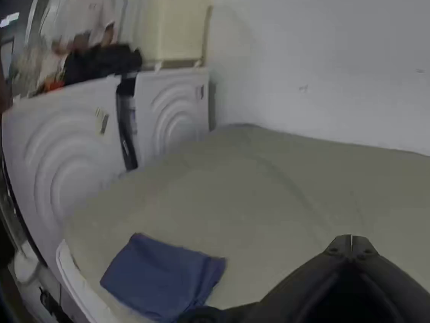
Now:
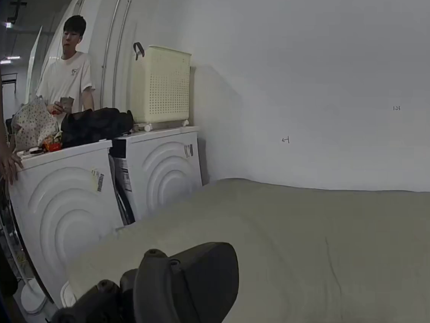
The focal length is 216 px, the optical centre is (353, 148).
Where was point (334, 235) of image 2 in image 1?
[356, 185]
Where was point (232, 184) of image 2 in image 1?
[243, 129]
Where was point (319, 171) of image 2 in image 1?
[334, 123]
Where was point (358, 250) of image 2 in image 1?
[381, 201]
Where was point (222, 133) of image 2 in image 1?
[235, 77]
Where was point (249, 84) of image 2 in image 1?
[270, 28]
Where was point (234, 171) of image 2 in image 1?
[244, 116]
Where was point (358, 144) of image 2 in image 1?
[376, 101]
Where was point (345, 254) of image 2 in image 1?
[370, 204]
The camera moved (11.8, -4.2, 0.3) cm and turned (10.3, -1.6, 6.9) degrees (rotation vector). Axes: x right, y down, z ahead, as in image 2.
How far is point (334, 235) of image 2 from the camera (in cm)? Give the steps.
Match in image 1: (356, 185)
Lens distortion: too large to triangulate
Depth ≈ 69.4 cm
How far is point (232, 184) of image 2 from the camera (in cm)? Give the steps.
Match in image 1: (243, 129)
Lens distortion: too large to triangulate
Depth ≈ 111.5 cm
